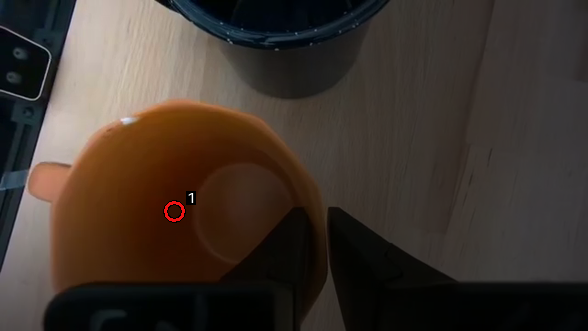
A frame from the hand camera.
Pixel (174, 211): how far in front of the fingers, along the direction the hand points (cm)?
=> About 2.9 centimeters
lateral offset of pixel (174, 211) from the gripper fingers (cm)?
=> Left 6.6 centimeters
